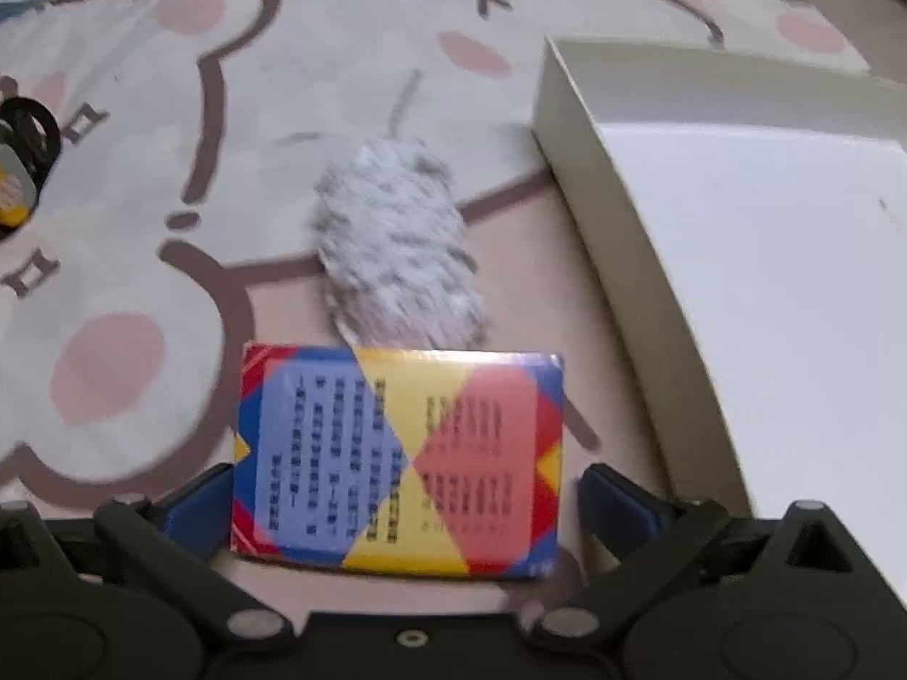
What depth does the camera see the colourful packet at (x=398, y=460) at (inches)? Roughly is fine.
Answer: 5in
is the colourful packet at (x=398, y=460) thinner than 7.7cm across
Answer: Yes
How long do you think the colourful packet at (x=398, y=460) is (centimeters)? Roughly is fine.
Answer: 8cm
